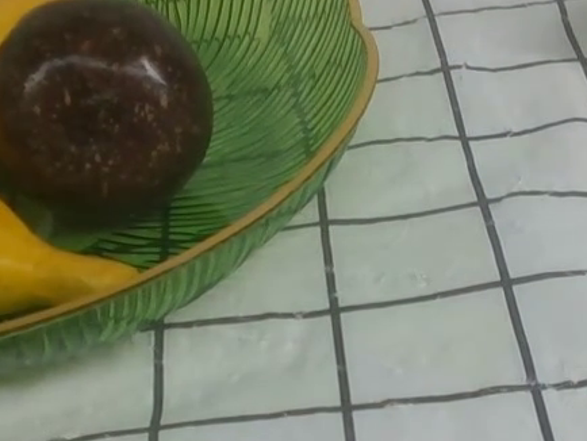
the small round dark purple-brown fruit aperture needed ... 6.2 centimetres
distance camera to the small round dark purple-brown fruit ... 33.1 centimetres
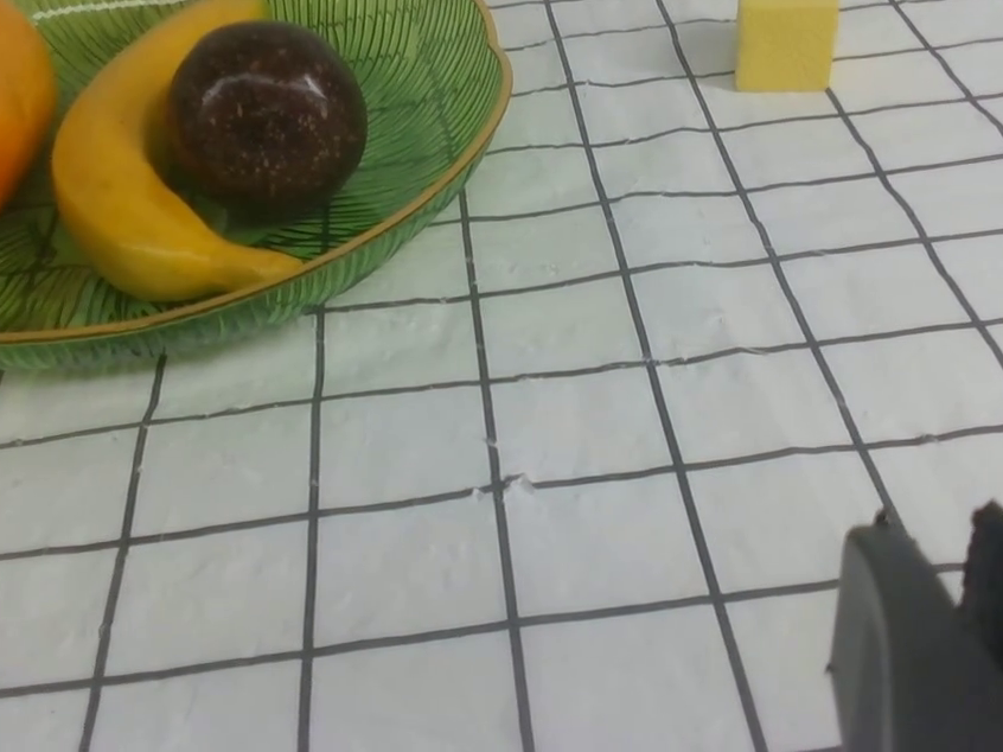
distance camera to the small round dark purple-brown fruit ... 33.1 centimetres
